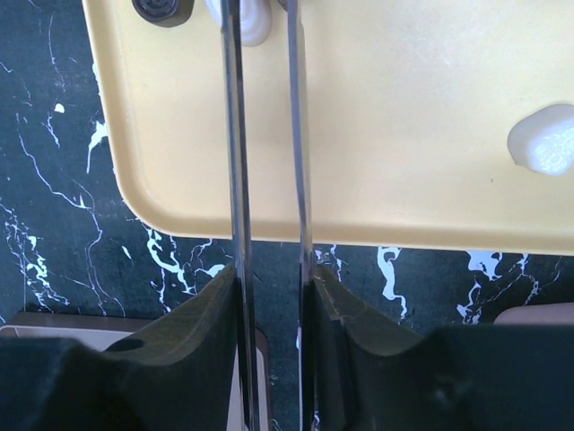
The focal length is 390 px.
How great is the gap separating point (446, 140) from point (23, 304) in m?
0.31

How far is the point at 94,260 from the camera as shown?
260mm

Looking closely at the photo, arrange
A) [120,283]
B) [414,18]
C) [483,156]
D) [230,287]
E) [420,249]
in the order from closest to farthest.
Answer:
[230,287]
[414,18]
[483,156]
[420,249]
[120,283]

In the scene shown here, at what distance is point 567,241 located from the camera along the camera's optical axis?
212 millimetres

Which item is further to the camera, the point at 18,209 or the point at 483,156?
the point at 18,209

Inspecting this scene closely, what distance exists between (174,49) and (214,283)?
134 mm

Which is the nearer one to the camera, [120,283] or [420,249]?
[420,249]

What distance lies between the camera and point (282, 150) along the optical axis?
211mm

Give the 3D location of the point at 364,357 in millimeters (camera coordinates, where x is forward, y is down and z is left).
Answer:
(61, 22, -12)

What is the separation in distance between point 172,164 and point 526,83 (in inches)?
7.30

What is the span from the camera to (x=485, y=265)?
0.23 meters

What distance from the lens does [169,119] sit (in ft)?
0.69

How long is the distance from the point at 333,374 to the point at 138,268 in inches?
7.92

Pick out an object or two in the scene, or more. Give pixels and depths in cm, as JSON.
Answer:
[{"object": "white chunk", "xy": [548, 138], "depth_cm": 18.2}]

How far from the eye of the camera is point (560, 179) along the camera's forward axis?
0.20 metres

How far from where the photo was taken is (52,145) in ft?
0.75

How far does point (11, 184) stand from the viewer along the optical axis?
243 mm

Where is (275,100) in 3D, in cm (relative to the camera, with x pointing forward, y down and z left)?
(20.1, -5.9, 0.6)
